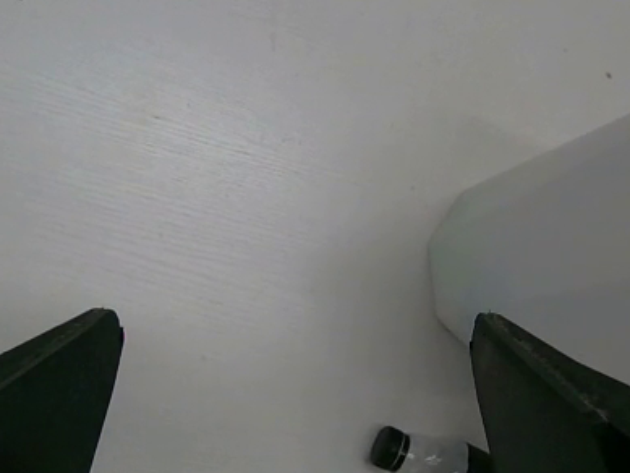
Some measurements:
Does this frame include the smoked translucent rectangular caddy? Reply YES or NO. NO.
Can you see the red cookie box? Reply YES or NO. NO.
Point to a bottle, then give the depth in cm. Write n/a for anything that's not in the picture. (431, 465), 50.6 cm
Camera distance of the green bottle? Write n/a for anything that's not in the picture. n/a
